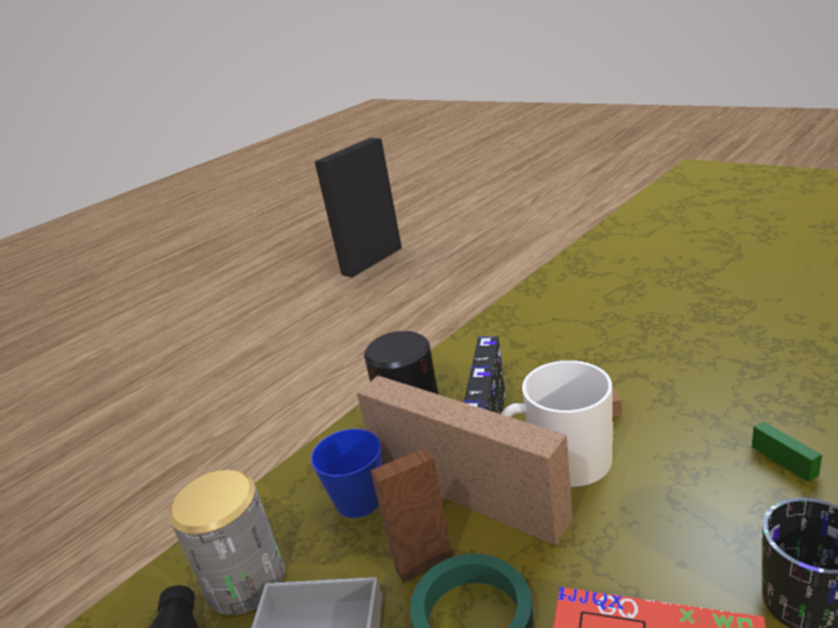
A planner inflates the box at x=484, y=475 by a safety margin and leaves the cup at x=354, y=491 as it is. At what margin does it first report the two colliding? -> 1 centimeter
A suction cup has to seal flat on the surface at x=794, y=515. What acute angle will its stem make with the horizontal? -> 3 deg
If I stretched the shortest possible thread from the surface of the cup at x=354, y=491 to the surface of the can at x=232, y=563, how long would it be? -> 6 centimeters
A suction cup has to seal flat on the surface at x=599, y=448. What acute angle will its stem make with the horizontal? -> 1 deg
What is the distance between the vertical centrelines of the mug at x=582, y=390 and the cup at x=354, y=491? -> 23 centimeters
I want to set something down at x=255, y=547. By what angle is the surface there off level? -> 90 deg
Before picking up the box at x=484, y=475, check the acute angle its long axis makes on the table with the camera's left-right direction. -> 37 deg
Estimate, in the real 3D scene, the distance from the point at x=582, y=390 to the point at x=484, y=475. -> 15 centimeters
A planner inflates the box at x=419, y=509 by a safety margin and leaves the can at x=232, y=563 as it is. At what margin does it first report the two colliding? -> 10 centimeters
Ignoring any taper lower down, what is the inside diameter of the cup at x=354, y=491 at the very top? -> 7 centimeters
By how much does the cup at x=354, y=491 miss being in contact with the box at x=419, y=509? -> 7 centimeters
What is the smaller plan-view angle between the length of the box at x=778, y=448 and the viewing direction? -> 22 deg
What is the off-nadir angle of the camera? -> 61 deg
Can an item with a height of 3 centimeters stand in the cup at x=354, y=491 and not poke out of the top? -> Yes
